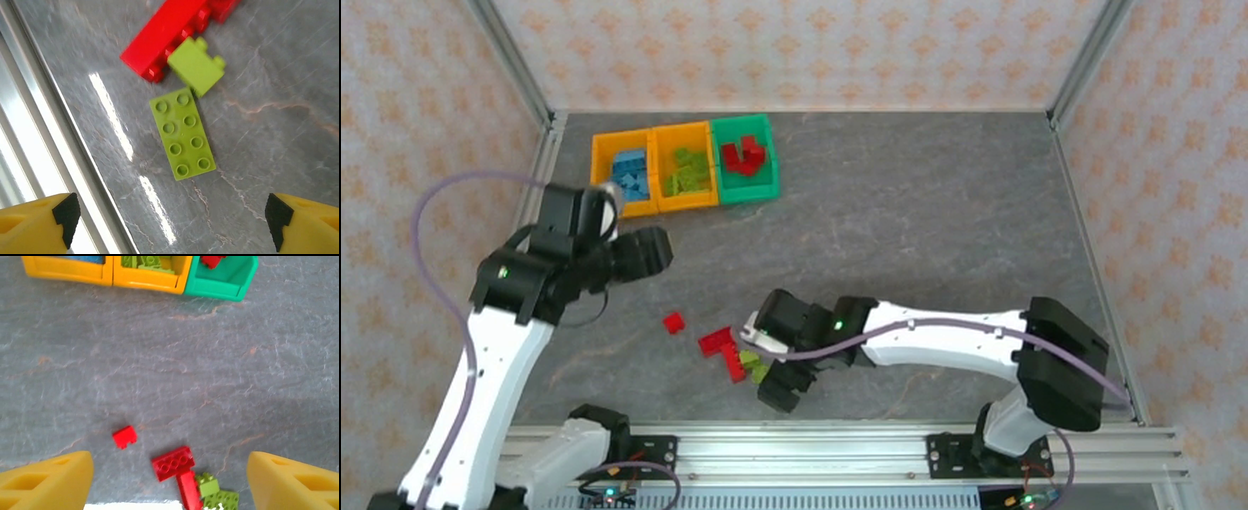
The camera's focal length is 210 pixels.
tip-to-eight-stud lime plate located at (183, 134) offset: right by 8mm, up by 0mm and forward by 64mm
